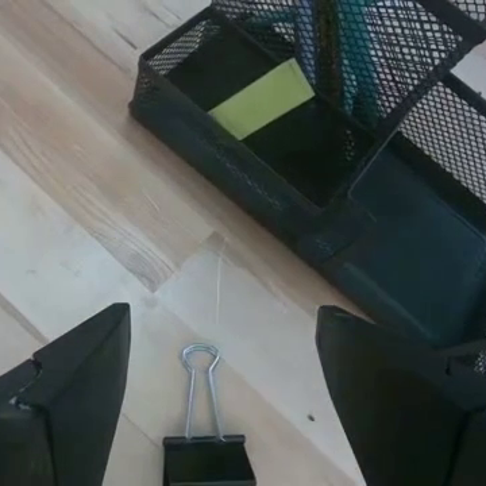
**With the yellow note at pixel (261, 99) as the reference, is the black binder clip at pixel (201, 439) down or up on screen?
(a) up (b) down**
(b) down

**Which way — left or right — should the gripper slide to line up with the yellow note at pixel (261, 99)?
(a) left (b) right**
(b) right

